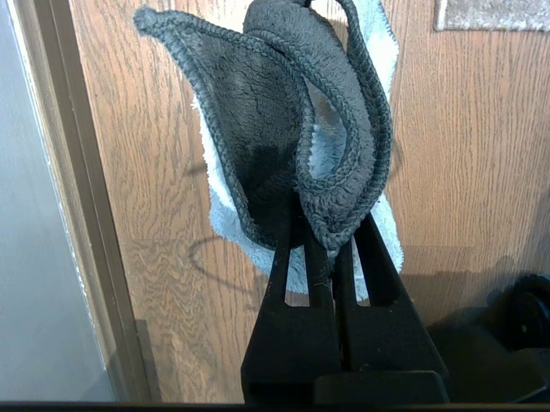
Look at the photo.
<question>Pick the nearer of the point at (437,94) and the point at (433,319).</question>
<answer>point at (437,94)</answer>
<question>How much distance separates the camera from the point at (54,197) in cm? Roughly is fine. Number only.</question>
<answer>43</answer>
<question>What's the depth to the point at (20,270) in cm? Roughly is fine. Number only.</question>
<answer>39</answer>
